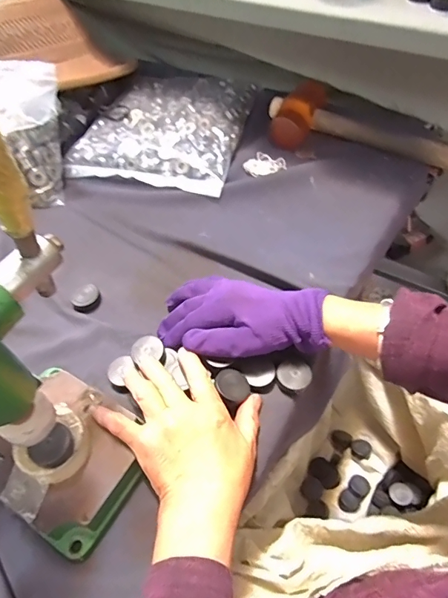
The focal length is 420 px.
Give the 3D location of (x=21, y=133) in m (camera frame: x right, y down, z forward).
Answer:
(-0.271, -0.221, 0.567)

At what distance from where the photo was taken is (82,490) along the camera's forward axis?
0.339m

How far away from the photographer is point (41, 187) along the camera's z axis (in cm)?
58.5

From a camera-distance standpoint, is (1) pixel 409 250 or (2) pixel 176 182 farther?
(1) pixel 409 250

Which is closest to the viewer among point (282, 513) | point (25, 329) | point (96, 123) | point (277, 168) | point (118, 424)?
point (118, 424)

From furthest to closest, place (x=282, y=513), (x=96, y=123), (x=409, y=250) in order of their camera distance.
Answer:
(x=409, y=250), (x=96, y=123), (x=282, y=513)

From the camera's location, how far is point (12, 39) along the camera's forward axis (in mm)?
649

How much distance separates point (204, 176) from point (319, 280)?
0.727ft

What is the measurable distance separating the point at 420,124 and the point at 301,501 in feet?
2.046

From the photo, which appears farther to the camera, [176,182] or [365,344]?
[176,182]

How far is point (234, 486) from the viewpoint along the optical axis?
32.2 centimetres

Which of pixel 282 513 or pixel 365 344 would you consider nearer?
pixel 365 344

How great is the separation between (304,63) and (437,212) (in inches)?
28.81

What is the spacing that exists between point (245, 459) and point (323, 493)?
410 millimetres

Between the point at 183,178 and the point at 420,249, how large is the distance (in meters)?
0.799

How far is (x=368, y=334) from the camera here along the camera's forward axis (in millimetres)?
368

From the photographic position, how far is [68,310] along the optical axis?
0.478m

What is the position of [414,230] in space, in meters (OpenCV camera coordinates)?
(0.532, -0.191, 1.180)

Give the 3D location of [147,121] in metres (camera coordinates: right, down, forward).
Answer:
(-0.116, -0.271, 0.647)

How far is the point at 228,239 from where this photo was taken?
0.530m

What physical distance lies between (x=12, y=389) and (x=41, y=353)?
0.189m

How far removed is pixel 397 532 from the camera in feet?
1.544

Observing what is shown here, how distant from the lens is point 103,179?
1.990 ft
